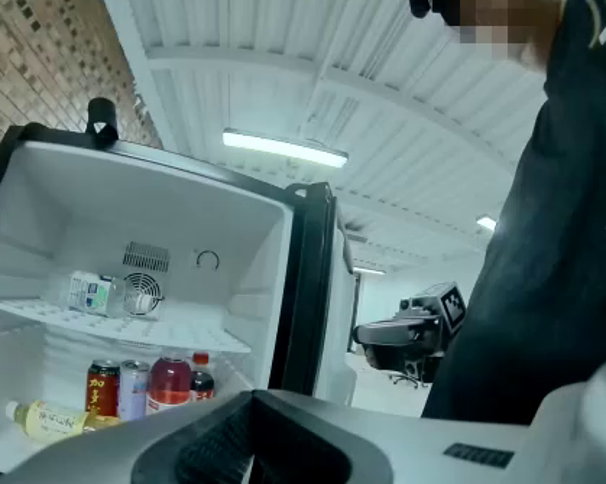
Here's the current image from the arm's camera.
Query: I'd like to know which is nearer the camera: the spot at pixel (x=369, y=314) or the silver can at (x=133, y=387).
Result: the silver can at (x=133, y=387)
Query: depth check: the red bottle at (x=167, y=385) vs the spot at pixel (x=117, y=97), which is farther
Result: the spot at pixel (x=117, y=97)
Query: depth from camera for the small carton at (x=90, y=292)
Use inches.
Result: 9 in
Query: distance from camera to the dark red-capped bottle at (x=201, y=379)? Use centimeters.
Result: 31 cm
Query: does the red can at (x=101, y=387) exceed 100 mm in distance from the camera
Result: yes
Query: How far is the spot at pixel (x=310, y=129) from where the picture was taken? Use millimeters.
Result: 2360 mm
